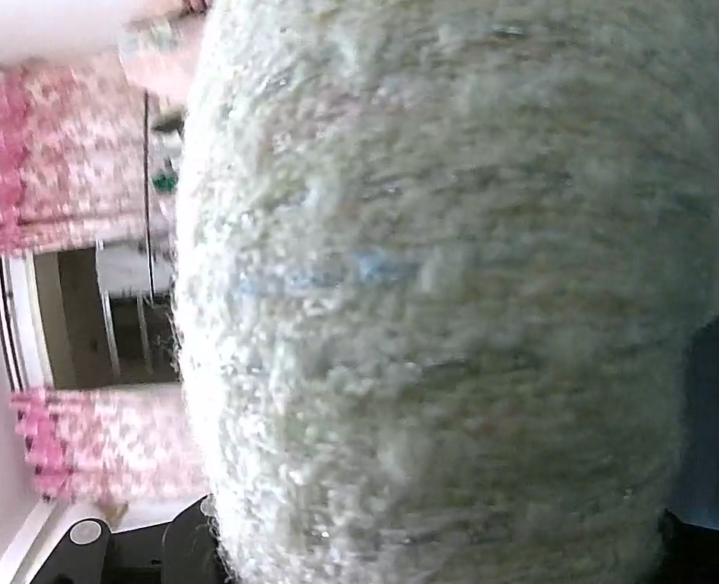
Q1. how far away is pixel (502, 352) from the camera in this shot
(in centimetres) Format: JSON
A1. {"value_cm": 5.1}

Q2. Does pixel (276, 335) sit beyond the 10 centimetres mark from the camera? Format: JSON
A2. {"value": false}

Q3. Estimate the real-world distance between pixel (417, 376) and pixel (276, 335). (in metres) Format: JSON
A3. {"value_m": 0.020}

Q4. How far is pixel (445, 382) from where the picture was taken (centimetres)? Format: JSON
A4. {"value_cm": 5.2}

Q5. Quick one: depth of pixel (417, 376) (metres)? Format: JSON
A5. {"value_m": 0.053}

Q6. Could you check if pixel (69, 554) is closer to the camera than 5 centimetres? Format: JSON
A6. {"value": false}

